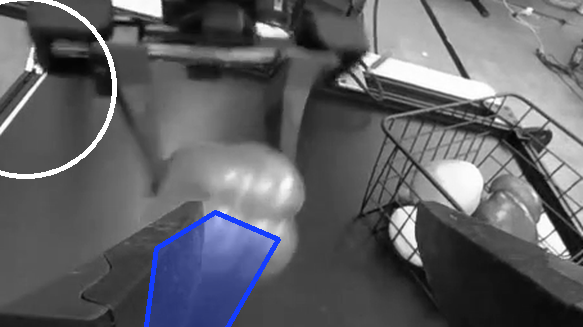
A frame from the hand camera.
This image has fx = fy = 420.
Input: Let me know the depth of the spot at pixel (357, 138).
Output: approx. 60.5 centimetres
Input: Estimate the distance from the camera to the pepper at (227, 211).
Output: approx. 18.6 centimetres
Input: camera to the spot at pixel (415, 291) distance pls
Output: approx. 44.0 centimetres
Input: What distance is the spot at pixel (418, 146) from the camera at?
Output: approx. 63.6 centimetres
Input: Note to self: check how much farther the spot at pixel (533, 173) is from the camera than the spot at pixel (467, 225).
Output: approx. 57.5 centimetres
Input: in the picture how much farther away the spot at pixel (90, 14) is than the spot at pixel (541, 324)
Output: approx. 13.2 centimetres
